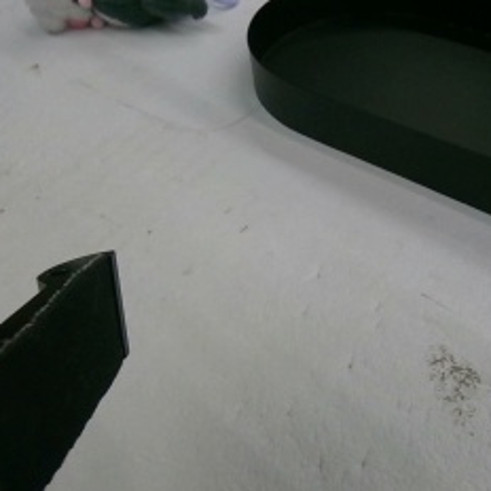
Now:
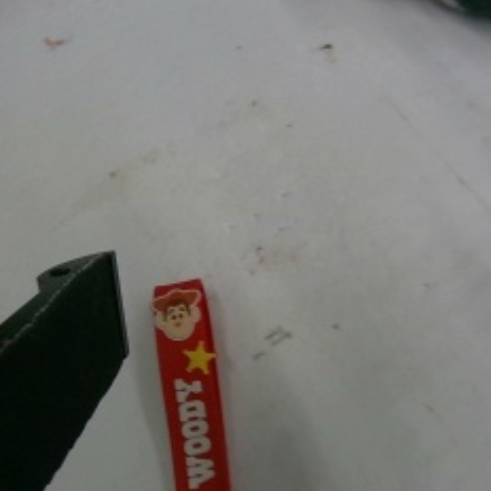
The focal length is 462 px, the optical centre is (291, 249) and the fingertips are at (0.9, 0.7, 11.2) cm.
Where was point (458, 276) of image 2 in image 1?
[123, 148]
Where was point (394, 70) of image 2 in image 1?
[83, 66]
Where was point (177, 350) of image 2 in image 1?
out of view
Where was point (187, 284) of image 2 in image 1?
out of view
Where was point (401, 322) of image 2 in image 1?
[84, 181]
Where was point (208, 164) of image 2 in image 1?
out of view
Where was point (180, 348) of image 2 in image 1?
out of view
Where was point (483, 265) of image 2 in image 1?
[140, 139]
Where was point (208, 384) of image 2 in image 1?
out of view
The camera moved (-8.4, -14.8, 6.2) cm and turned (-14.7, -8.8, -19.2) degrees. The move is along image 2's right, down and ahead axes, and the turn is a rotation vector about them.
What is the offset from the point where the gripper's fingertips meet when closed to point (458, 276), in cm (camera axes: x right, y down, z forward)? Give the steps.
In image 1: (123, 148)
Lens distortion: small
Without the rotation = (123, 148) rotated by (14.7, 8.8, 19.2) degrees = (250, -21)
Parallax in y = -21 - 276 = -297 px
Pixels from centre = -21 - 249 = -270 px
Depth = (focal length * move down - pixels from centre * move ahead) / parallax = (462 * (-14.8) - (-270) * 6.2) / (-297) = (-6837.6 - (-1674)) / (-297) = -5163.6 / (-297) = 17.4 cm
Right of the camera = (x - centre x) * depth / focal length = (458 - 291) * 17.4 / 462 = 6.3 cm
Down from the camera = (y - centre y) * depth / focal length = (276 - 249) * 17.4 / 462 = 1.0 cm
From the fingertips = (right, down, depth) - fingertips = (6.3, 1.0, 17.4) - (0.9, 0.7, 11.2) = (5.4, 0.3, 6.2) cm
Is that point where the fingertips would close? no
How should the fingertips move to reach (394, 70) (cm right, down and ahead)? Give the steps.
In image 1: (83, 66)
Lens distortion: small
Without the rotation = (83, 66) rotated by (14.7, 8.8, 19.2) degrees = (235, -132)
Parallax in y = -132 - 70 = -202 px
Pixels from centre = -132 - 249 = -381 px
Depth = (focal length * move down - pixels from centre * move ahead) / parallax = (462 * (-14.8) - (-381) * 6.2) / (-202) = (-6837.6 - (-2362.2)) / (-202) = -4475.4 / (-202) = 22.2 cm
Right of the camera = (x - centre x) * depth / focal length = (394 - 291) * 22.2 / 462 = 4.9 cm
Down from the camera = (y - centre y) * depth / focal length = (70 - 249) * 22.2 / 462 = -8.6 cm
From the fingertips = (right, down, depth) - fingertips = (4.9, -8.6, 22.2) - (0.9, 0.7, 11.2) = (4.0, -9.3, 11.0) cm
Is that point where the fingertips would close? no
